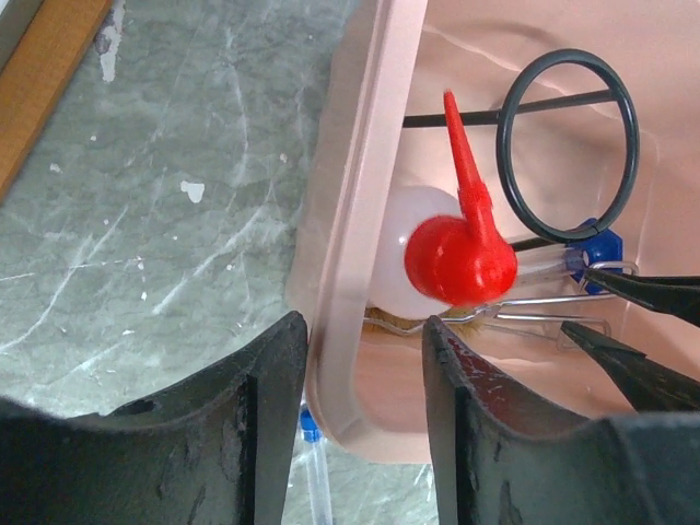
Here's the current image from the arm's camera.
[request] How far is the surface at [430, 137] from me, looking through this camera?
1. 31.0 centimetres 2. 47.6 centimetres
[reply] 1
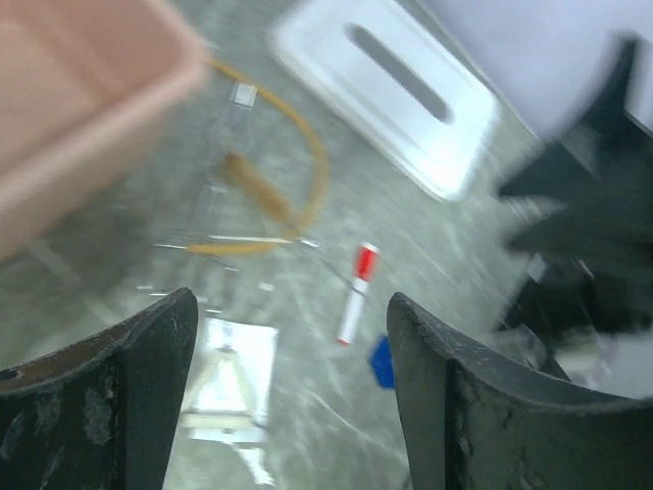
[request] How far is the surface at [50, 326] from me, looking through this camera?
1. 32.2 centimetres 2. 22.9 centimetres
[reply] 1
